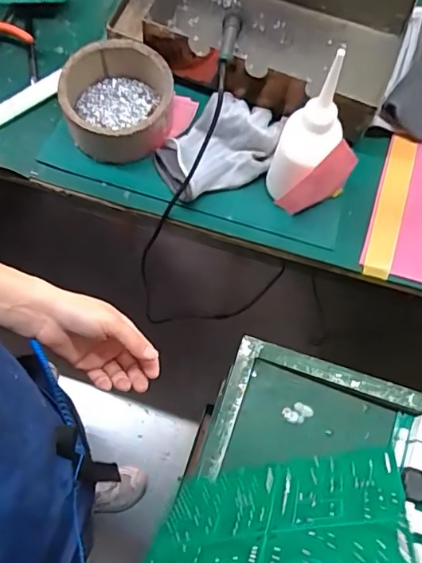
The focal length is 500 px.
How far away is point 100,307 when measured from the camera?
426 millimetres

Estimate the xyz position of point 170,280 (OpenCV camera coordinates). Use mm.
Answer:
(-106, 0, 1318)

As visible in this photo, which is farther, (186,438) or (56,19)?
(186,438)

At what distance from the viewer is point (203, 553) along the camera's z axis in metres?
0.325

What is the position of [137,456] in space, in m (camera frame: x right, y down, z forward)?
(-0.180, 0.429, 1.181)

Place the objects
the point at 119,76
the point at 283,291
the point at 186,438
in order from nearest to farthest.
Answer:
the point at 119,76 → the point at 186,438 → the point at 283,291

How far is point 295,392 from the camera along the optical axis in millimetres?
554

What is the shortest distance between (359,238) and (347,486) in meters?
0.294

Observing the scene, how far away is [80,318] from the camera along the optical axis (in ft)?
1.351

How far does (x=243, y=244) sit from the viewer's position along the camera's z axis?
571 millimetres

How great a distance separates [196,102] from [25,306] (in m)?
0.348

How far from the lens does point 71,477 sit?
1.408 feet

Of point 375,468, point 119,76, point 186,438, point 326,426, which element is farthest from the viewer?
point 186,438

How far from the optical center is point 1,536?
0.244 m

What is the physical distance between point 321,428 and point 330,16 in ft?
1.641

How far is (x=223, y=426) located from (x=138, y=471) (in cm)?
70.3

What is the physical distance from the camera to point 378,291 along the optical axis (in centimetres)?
124.4

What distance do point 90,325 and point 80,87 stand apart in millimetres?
331

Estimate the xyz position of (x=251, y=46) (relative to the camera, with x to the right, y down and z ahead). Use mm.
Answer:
(48, -286, 658)

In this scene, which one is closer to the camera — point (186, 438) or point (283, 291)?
point (186, 438)

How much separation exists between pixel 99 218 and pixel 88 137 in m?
0.791

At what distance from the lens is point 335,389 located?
0.560 meters
